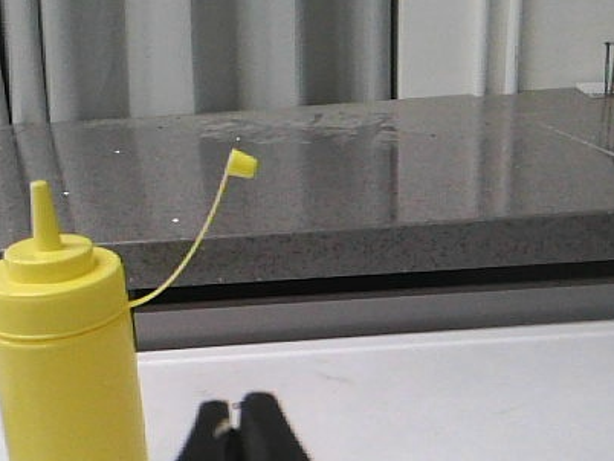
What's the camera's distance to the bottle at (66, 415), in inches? Roughly 12.0 inches.
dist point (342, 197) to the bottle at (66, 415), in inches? Roughly 15.7 inches.
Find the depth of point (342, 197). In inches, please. Roughly 26.3 inches.
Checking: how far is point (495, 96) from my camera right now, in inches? Roughly 46.3 inches.
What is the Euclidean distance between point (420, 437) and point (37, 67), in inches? Roughly 35.5 inches.
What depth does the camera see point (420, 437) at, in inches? Roughly 19.1 inches.
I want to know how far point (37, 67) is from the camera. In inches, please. Roughly 44.9 inches.
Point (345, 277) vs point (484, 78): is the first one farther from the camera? Nope.
